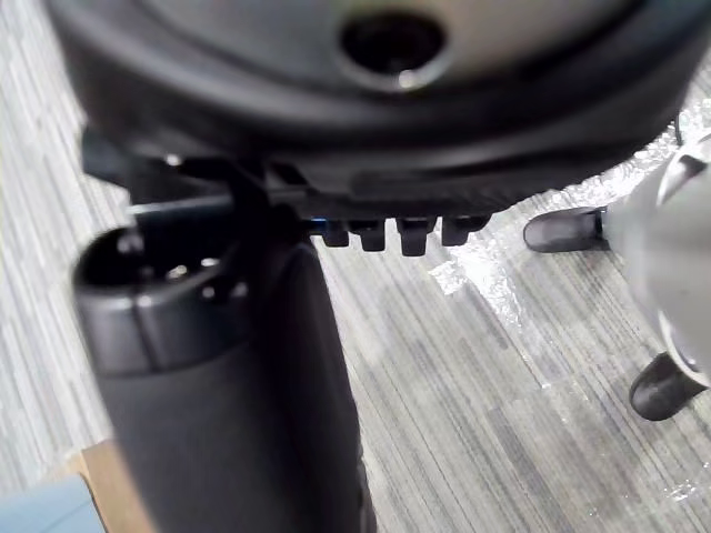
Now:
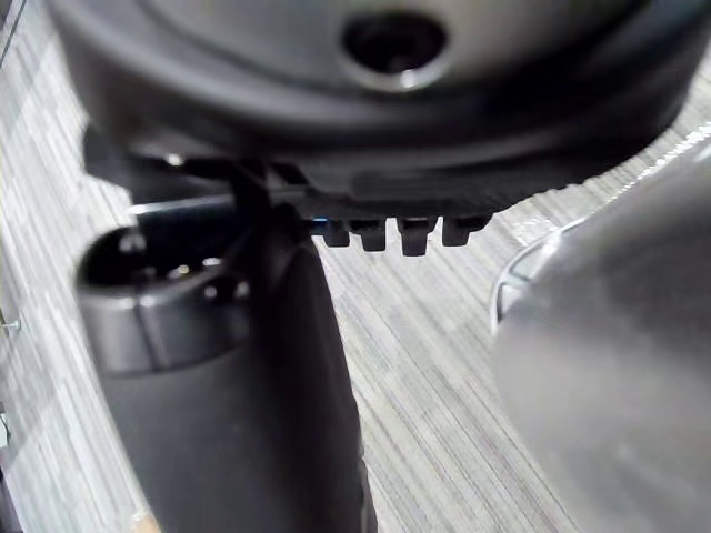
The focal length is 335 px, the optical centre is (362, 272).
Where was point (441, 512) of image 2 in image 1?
hidden
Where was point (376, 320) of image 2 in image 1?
hidden
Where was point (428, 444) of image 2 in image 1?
hidden
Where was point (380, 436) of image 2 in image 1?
hidden
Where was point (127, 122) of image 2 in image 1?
on the gripper
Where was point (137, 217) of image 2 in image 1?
on the gripper
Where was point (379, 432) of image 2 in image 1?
hidden
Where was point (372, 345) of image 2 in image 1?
hidden
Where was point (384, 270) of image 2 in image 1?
hidden
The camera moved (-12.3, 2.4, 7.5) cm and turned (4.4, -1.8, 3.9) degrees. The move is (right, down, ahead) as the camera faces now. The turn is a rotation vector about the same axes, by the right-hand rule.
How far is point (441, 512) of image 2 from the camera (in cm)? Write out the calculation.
Match in image 1: hidden, so can't triangulate
Estimated depth: about 69.1 cm
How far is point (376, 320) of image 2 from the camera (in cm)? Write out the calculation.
Match in image 1: hidden, so can't triangulate
Estimated depth: about 70.1 cm
